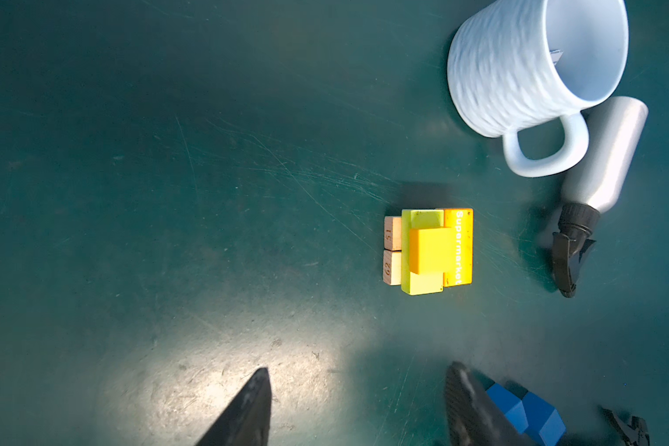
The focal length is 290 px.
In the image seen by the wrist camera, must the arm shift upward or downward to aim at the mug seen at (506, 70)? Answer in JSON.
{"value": "up"}

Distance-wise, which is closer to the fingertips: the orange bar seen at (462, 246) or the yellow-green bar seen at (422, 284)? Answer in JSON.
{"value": "yellow-green bar"}

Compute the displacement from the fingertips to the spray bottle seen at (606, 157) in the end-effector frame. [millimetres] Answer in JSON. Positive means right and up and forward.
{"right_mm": 245, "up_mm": 2, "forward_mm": 212}

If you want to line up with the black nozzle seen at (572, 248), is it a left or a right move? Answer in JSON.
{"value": "right"}

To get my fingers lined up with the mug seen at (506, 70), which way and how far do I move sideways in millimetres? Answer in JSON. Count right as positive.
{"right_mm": 107}

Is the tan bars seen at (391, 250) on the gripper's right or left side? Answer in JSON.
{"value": "right"}

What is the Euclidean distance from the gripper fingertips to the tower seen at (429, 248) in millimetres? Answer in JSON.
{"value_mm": 127}

